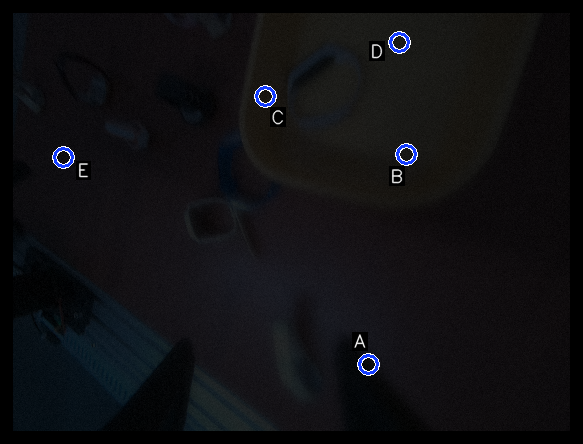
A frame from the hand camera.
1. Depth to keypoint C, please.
20.4 centimetres
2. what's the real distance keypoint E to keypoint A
51.6 centimetres
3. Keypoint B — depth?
20.8 centimetres
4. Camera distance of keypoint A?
8.1 centimetres
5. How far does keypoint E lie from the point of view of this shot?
35.7 centimetres
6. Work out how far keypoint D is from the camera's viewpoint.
20.5 centimetres
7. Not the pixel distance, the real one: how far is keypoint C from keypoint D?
11.8 centimetres
